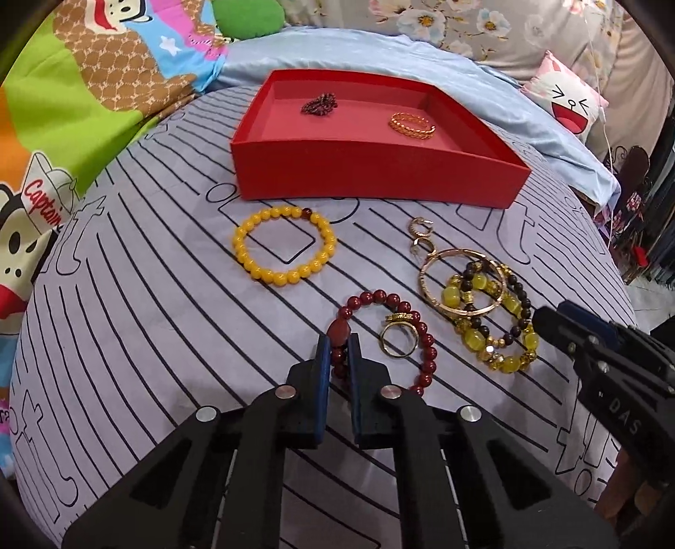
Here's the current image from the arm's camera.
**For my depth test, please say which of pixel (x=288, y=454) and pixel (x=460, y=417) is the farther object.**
Pixel (x=288, y=454)

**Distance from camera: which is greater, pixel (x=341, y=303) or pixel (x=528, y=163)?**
Pixel (x=528, y=163)

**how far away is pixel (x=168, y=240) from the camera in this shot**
156 mm

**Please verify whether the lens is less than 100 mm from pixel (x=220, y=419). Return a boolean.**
True

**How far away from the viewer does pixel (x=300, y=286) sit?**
148 mm

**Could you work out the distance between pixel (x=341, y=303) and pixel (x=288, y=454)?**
86 mm

